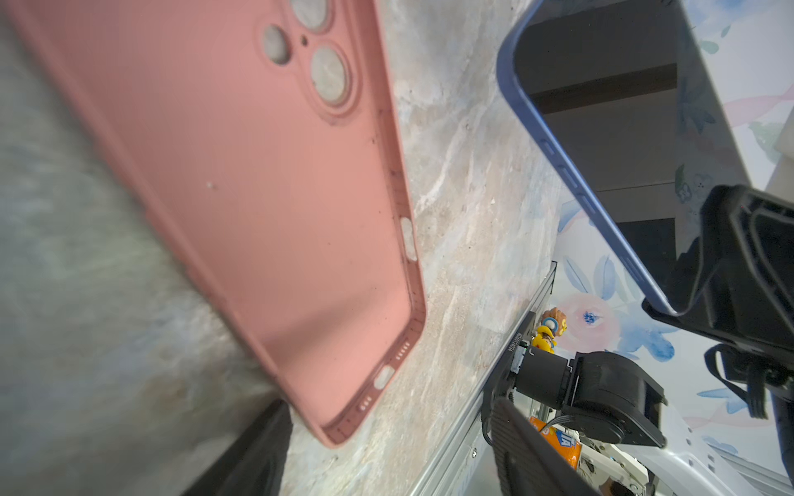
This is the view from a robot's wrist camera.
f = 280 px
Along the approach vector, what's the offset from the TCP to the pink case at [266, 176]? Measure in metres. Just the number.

0.016

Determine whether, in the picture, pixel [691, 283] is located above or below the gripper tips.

above

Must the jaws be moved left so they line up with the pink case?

yep

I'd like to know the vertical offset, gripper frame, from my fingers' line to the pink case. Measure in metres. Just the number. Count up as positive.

0.071

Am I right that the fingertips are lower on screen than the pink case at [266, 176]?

yep

